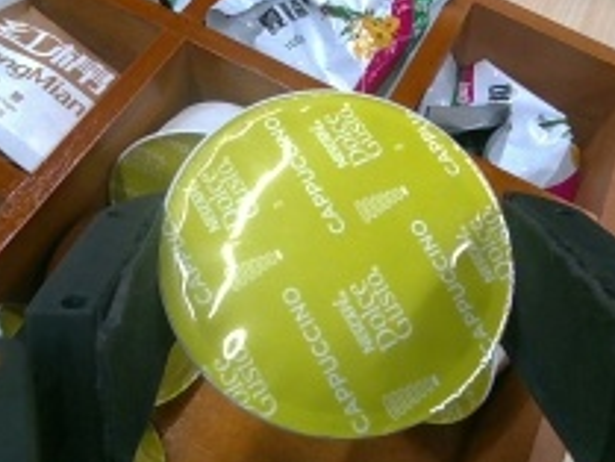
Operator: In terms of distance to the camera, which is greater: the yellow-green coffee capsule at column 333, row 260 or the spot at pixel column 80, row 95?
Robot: spot at pixel column 80, row 95
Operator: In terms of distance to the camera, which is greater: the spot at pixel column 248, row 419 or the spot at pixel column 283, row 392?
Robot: spot at pixel column 248, row 419
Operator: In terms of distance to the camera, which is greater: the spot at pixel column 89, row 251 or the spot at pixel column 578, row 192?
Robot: spot at pixel column 578, row 192
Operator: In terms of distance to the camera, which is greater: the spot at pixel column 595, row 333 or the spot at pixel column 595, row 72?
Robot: spot at pixel column 595, row 72
